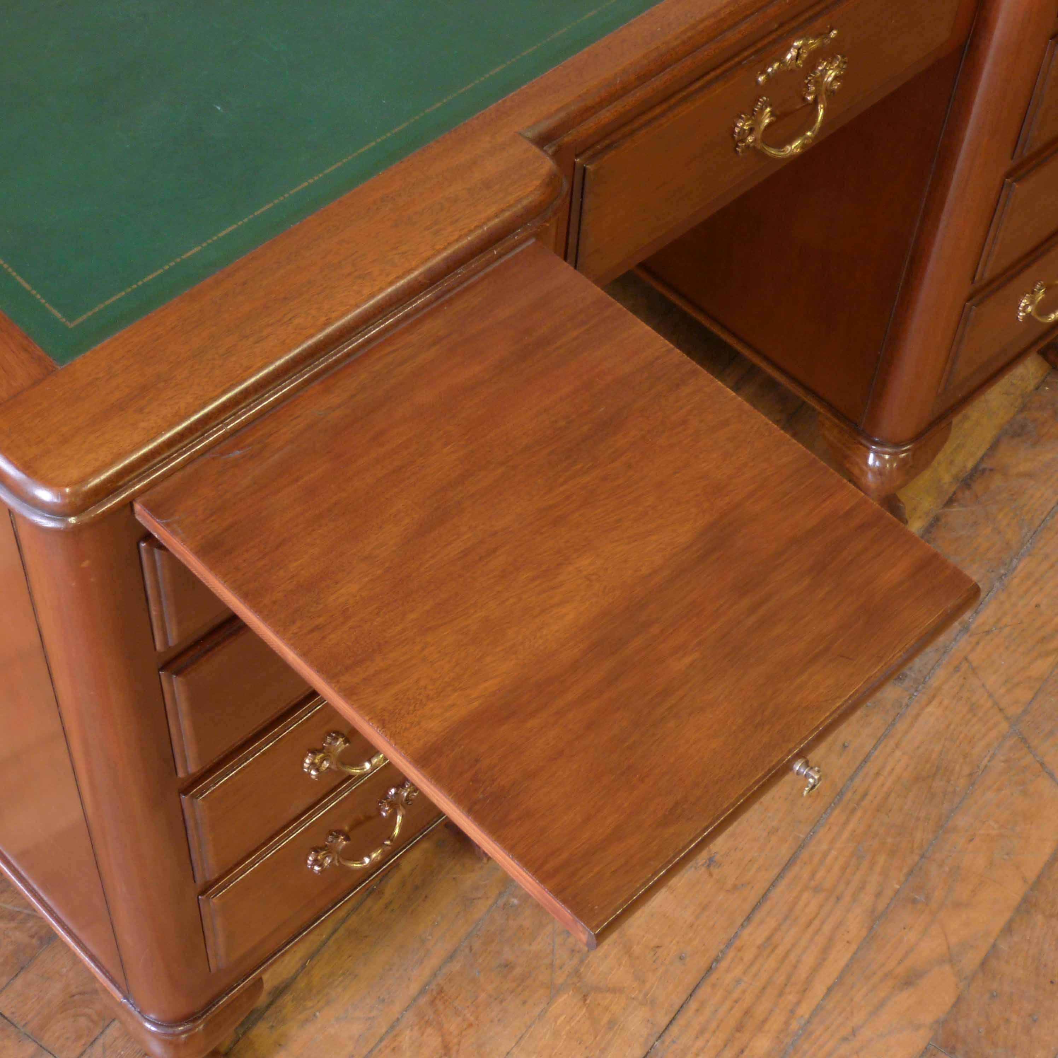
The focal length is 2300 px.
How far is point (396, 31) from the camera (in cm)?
172.6
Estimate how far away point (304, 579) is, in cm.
147.6
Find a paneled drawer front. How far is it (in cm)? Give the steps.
Position in the image: (290, 876)
Edges: (207, 946), (413, 787)
Size in the image = sqrt((413 - 207)^2 + (946 - 787)^2) = 260 px
True size: about 22.3 cm
Depth = focal length * true size / size in the image = 2300 * 22.3 / 260 = 197.3 cm
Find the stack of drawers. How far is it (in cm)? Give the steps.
Position in the image: (265, 777)
Edges: (153, 542), (322, 910)
Size in the image = sqrt((322 - 153)^2 + (910 - 542)^2) = 405 px
True size: about 32.6 cm
Depth = focal length * true size / size in the image = 2300 * 32.6 / 405 = 185.1 cm
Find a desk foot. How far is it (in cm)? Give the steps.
Position in the image: (881, 460)
Edges: (827, 447), (923, 470)
Size in the image = sqrt((923 - 827)^2 + (470 - 447)^2) = 99 px
True size: about 10.7 cm
Depth = focal length * true size / size in the image = 2300 * 10.7 / 99 = 248.6 cm
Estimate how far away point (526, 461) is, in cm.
153.4
